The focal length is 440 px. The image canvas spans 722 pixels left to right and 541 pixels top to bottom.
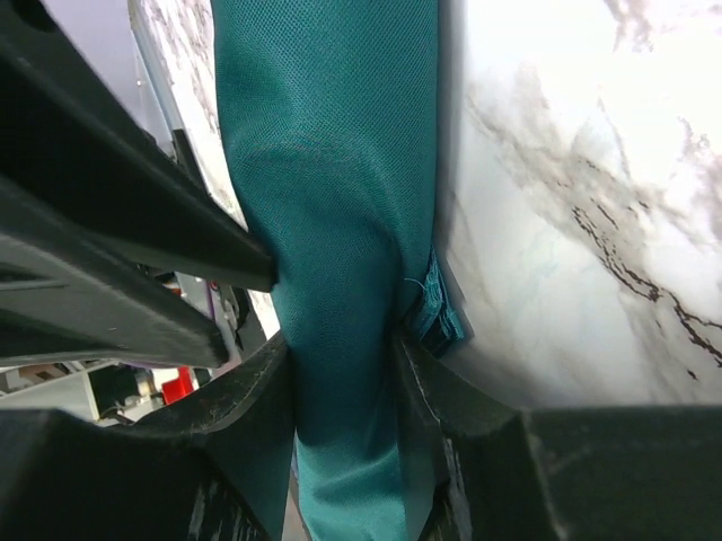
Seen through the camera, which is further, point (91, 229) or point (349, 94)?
point (91, 229)

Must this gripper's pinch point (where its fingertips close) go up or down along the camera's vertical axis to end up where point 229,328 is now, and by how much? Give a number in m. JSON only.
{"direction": "down", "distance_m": 0.042}

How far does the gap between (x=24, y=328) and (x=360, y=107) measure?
3.81 inches

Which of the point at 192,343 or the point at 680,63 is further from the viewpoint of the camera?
the point at 192,343

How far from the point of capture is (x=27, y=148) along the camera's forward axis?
0.358ft

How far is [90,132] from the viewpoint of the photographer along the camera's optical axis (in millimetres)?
99

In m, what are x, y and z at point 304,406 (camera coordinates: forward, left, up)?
(0.133, 0.018, -0.040)

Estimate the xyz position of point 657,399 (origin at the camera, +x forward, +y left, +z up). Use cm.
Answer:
(8.0, -5.3, -2.3)

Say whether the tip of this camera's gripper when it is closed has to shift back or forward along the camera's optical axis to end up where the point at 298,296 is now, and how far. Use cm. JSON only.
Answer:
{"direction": "back", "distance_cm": 3.1}

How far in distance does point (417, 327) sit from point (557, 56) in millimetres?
80

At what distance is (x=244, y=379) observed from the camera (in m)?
0.095

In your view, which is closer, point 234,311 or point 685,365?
point 685,365

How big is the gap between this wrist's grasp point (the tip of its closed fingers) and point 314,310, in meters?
0.032

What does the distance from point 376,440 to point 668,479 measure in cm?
12.3

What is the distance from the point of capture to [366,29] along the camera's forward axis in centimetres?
9.3

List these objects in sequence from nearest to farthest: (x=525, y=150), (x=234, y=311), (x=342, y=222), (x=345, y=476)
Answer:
(x=525, y=150)
(x=342, y=222)
(x=345, y=476)
(x=234, y=311)

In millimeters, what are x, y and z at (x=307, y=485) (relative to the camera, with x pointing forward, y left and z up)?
(155, 20, -75)

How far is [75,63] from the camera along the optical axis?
0.103 meters

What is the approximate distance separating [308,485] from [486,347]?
0.084 m

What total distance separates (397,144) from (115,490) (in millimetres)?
86

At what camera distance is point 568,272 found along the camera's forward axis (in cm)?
8.9

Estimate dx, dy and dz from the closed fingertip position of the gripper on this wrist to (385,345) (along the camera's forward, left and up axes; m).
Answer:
(-0.015, -0.012, -0.002)

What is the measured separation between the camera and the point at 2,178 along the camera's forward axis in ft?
0.270

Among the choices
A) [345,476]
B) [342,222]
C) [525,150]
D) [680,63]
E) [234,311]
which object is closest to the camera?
[680,63]

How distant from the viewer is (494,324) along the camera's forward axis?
0.112 metres

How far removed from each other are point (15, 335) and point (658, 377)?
0.460 feet

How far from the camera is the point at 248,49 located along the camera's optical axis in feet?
0.331
